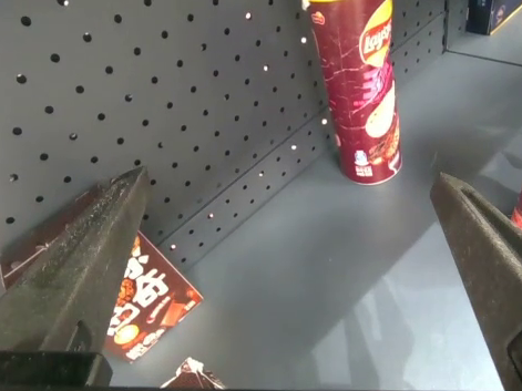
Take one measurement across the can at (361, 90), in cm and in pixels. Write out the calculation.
Actual span ≈ 6.2 cm
Opposite edges: (328, 93), (394, 89)
Apparent span = sqrt((394 - 328)^2 + (93 - 89)^2) = 66 px
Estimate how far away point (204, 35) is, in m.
0.30
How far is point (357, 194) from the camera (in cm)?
39.3
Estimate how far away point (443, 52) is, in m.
0.49
